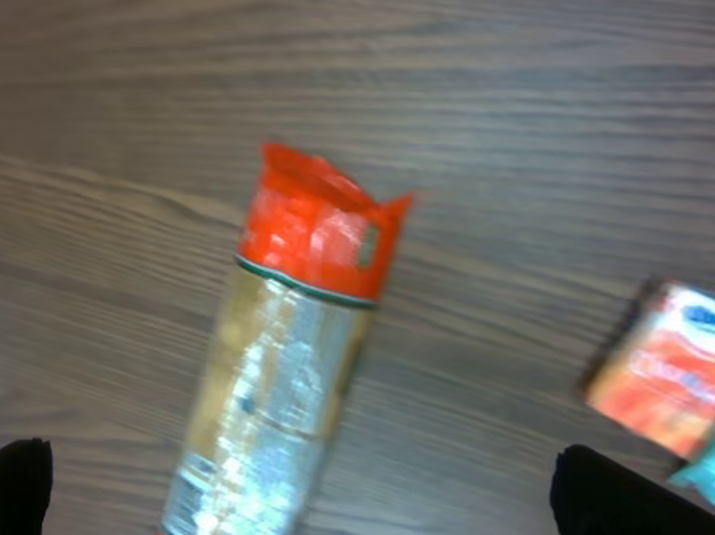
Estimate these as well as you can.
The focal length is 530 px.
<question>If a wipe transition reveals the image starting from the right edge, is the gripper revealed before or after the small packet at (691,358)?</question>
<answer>after</answer>
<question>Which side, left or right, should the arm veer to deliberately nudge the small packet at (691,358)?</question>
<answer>right</answer>
